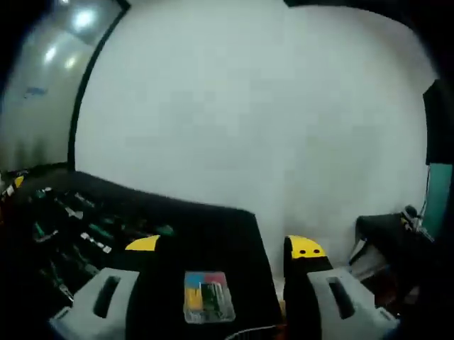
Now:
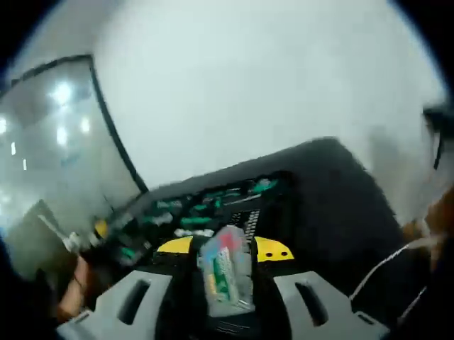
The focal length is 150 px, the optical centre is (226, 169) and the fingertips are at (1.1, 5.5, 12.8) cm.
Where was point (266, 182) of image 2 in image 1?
[169, 228]
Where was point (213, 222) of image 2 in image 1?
[114, 242]
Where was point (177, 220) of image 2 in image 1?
[86, 222]
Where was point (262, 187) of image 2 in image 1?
[164, 230]
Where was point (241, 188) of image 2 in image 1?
[147, 222]
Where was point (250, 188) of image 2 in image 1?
[155, 226]
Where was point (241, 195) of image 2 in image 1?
[144, 228]
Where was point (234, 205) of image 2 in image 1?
[135, 235]
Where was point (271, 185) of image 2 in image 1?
[172, 233]
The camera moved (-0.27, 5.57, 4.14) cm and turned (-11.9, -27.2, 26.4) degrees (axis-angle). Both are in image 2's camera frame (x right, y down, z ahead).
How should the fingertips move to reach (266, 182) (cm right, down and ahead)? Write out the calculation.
In image 1: (169, 228)
Lens distortion: too large to triangulate
Depth by eye ≈ 33.2 cm
Right of the camera ≈ 9.1 cm
Down from the camera ≈ 2.9 cm
Offset = (right, down, depth) - fingertips = (9.1, 2.9, 33.2) - (1.1, 5.5, 12.8) = (8.0, -2.6, 20.4) cm
Would the fingertips close on that exact spot? no
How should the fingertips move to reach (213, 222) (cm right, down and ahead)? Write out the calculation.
In image 1: (114, 242)
Lens distortion: too large to triangulate
Depth by eye ≈ 29.0 cm
Right of the camera ≈ -2.7 cm
Down from the camera ≈ 10.7 cm
Offset = (right, down, depth) - fingertips = (-2.7, 10.7, 29.0) - (1.1, 5.5, 12.8) = (-3.8, 5.2, 16.2) cm
Would the fingertips close on that exact spot? no
